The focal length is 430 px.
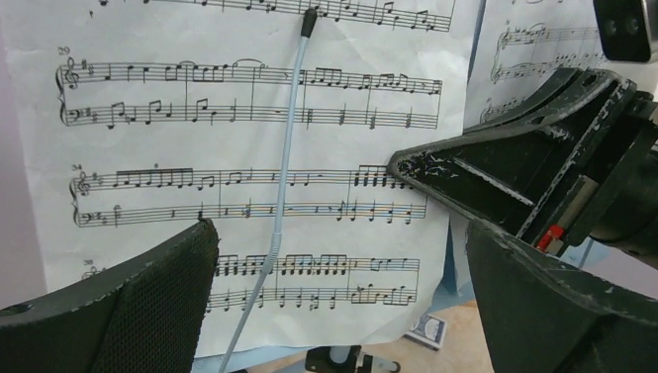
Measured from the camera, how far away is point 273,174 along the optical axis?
230mm

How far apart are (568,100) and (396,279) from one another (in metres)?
0.141

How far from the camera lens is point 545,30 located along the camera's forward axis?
10.12 inches

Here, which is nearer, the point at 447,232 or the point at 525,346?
the point at 525,346

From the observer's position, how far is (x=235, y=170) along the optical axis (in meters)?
0.221

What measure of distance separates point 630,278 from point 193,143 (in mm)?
897

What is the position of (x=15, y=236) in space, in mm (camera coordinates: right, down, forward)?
(-464, 74, 644)

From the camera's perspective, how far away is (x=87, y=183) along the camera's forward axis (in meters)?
0.192

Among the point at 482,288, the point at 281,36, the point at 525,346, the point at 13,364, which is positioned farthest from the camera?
the point at 281,36

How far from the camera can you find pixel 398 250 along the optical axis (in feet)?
0.863

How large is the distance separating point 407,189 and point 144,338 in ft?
0.590

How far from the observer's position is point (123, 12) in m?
0.170

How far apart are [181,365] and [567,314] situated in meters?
0.096

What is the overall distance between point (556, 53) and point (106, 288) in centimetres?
28.9

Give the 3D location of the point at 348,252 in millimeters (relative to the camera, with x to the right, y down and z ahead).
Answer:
(12, 39, 256)

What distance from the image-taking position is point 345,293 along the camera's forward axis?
0.860 ft

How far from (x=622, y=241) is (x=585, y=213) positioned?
50mm

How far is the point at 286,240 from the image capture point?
0.245m

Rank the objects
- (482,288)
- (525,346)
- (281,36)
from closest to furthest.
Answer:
(525,346), (482,288), (281,36)

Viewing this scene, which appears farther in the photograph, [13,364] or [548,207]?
[548,207]

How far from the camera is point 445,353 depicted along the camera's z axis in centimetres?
78.8

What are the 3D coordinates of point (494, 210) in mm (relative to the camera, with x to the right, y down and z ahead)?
(93, 13, 237)

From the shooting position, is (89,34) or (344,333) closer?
(89,34)
